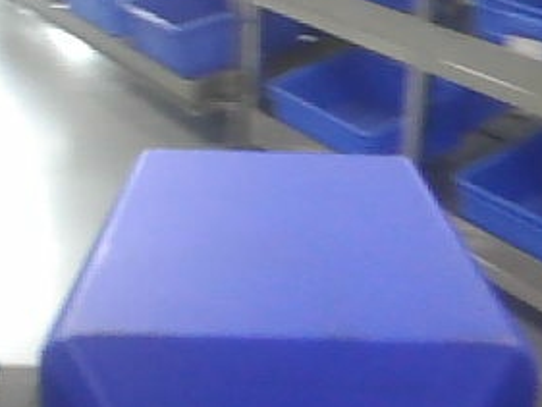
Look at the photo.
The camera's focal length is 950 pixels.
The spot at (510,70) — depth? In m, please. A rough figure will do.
1.8 meters

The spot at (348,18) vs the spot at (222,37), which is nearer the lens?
The spot at (348,18)

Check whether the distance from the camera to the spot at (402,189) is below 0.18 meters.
Yes

